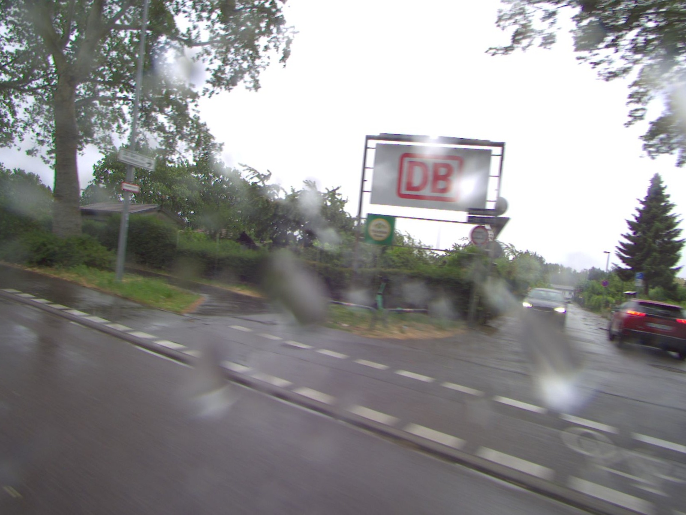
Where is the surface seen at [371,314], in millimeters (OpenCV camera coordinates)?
(733, 1441, 11104)

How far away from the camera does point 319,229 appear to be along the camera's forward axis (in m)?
28.5

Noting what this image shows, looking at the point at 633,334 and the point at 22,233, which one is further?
the point at 22,233

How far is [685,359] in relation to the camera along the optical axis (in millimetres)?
11712

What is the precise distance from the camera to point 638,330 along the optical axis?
40.8 feet

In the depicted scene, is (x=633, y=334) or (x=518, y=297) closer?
(x=633, y=334)

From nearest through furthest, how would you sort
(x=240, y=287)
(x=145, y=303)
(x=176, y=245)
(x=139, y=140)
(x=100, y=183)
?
(x=145, y=303) < (x=240, y=287) < (x=176, y=245) < (x=139, y=140) < (x=100, y=183)

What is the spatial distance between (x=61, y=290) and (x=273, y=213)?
15.3 meters

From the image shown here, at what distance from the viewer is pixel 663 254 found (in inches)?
1218

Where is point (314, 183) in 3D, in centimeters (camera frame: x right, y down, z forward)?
(-234, -578, 3476)

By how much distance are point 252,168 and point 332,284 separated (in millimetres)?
18880

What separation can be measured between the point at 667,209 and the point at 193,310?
35.5 metres

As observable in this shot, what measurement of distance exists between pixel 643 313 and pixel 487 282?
14.3 ft

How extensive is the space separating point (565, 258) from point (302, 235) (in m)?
17.9

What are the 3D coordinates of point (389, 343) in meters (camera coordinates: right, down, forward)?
(0.85, 1.52, 7.71)

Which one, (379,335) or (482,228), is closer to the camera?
(379,335)

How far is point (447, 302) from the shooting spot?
13347 millimetres

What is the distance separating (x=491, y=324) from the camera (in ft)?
45.0

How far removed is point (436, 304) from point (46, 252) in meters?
12.5

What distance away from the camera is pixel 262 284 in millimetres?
16440

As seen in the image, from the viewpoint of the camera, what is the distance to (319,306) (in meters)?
11.8

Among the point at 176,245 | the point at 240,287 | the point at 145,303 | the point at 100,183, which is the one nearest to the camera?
the point at 145,303

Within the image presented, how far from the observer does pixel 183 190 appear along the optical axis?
2505 inches
